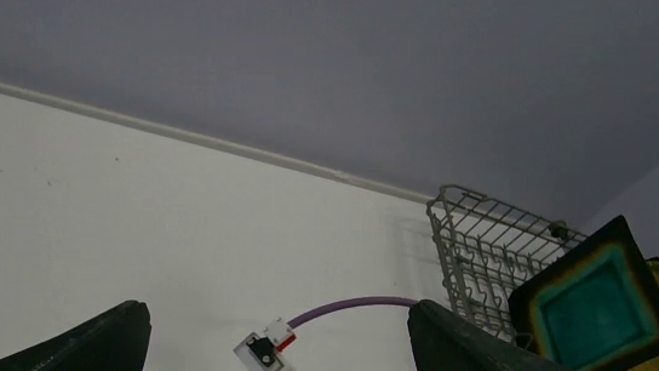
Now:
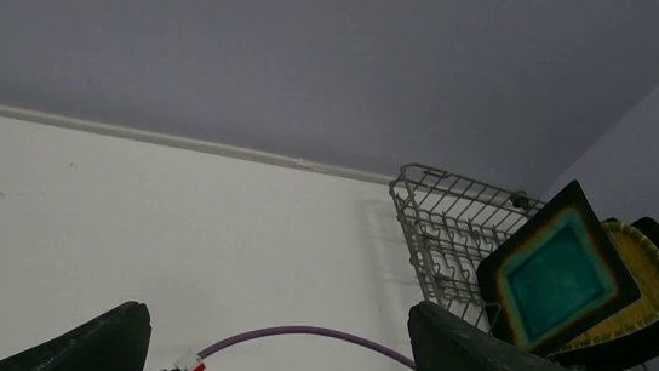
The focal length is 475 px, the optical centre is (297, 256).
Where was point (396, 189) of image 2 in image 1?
[434, 209]
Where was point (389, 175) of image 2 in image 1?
[427, 194]
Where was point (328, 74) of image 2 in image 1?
[375, 89]
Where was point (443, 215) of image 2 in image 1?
[479, 238]
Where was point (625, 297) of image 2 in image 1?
out of view
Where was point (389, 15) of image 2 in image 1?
[442, 34]
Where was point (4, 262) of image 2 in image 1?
[46, 249]
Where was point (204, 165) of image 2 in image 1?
[244, 169]
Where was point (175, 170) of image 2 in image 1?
[215, 172]
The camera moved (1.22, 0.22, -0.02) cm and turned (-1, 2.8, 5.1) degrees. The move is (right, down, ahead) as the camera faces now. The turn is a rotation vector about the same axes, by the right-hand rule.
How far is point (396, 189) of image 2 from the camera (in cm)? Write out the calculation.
Match in image 1: (434, 209)
Lens distortion: small
Corrected for the turn = (434, 209) rotated by (1, -2.8, -5.1) degrees = (404, 190)
Parallax in x = 404 - 396 = 8 px, too small to triangulate
Estimated depth ~ 84.9 cm
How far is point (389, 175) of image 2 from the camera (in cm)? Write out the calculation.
Match in image 1: (427, 194)
Lens distortion: small
Corrected for the turn = (427, 194) rotated by (1, -2.8, -5.1) degrees = (396, 176)
Parallax in x = 396 - 389 = 7 px, too small to triangulate
Estimated depth ~ 88.7 cm
